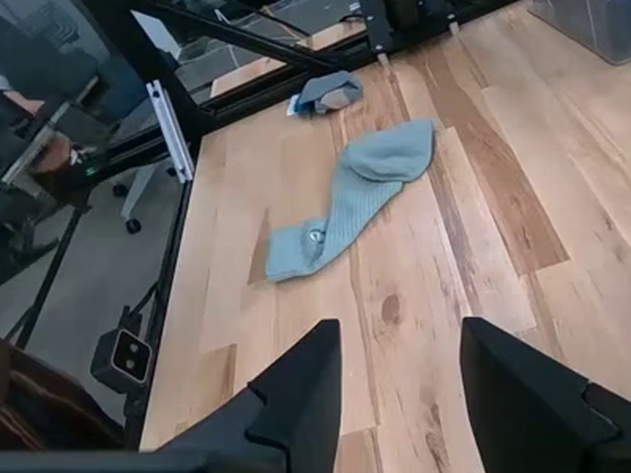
camera to the point at <524, 322> distance pls
(in cm) No need to be exact.
38cm
I'd like to know the distance between the point at <552, 292> and the point at <524, 322>. (in cm) No need to be exact.
3cm
Need depth of the point at <527, 126> from the camera. (in cm) No need to be exact.
52cm
Tell me which of the point at <303, 456> and the point at <155, 309> is more distant from the lens.
the point at <155, 309>
Who's closer to the camera, the point at <552, 292> or the point at <254, 391>?
the point at <254, 391>
Give an estimate of the distance between the point at <155, 309> and the point at <527, 126>. (in cm) No need to be exact.
45cm
What's the depth to the point at <590, 420> in cm? No need to be exact.
6cm
